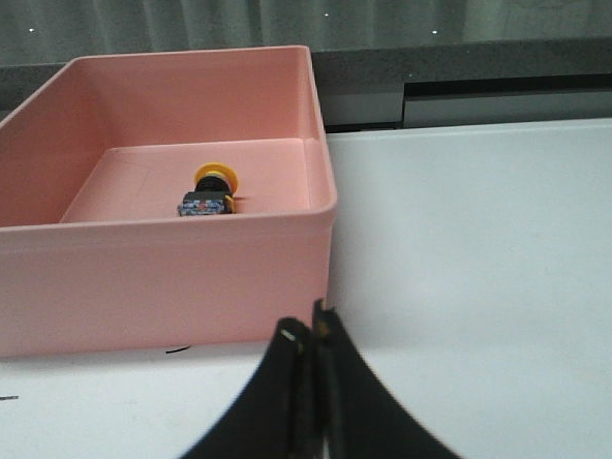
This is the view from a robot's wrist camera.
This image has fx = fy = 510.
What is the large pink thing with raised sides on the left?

It is an open-topped pink box or bin.

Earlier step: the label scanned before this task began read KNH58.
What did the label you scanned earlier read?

KNH58

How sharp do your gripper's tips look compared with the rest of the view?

The dark gripper tips look blurry, while the rest of the view is clearer.

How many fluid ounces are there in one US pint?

There are 16 US fluid ounces in one US pint.

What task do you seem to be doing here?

Possibly picking or placing a small object

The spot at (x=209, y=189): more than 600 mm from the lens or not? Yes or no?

No

